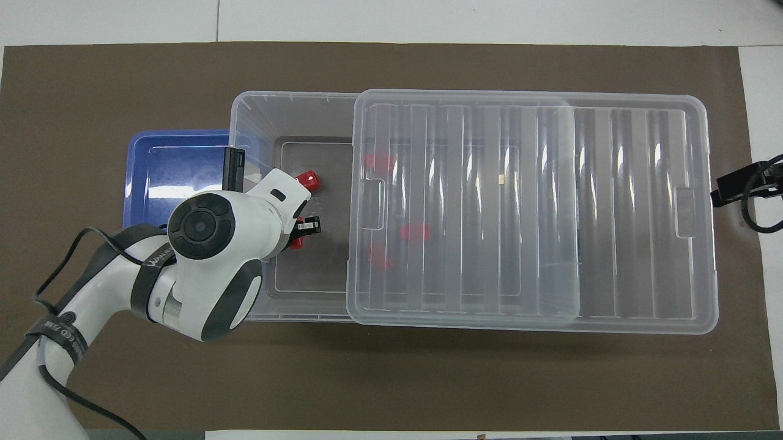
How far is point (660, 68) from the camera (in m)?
0.888
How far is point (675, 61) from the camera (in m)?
0.889
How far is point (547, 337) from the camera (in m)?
0.832
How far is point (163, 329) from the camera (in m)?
0.829
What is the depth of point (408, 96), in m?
0.707
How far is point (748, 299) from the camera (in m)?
0.840
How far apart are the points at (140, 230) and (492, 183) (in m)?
0.503
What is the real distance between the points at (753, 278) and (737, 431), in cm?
29.8
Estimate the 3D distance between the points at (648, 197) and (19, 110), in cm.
123.3
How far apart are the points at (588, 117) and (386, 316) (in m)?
0.468
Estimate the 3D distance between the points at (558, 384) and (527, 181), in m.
0.418
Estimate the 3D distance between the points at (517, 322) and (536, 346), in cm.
21.4
